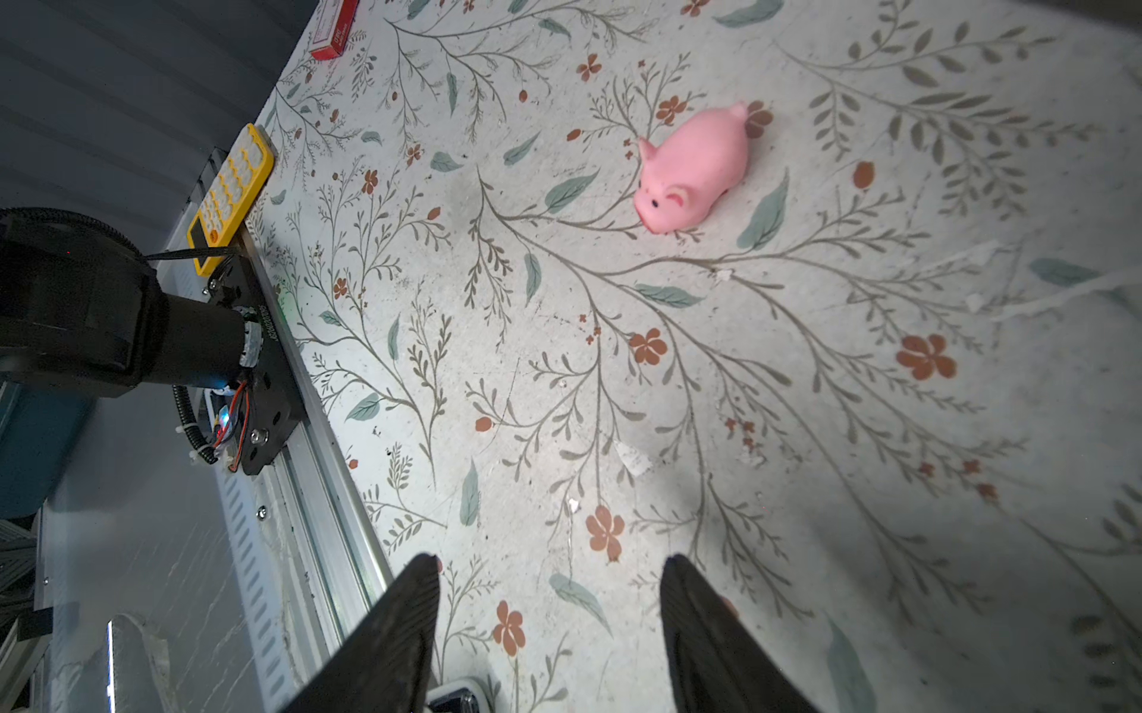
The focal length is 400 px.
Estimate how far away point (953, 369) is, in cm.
12.1
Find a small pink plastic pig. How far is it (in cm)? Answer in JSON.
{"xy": [696, 167], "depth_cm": 14.8}
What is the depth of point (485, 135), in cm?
24.4
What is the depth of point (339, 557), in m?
0.245
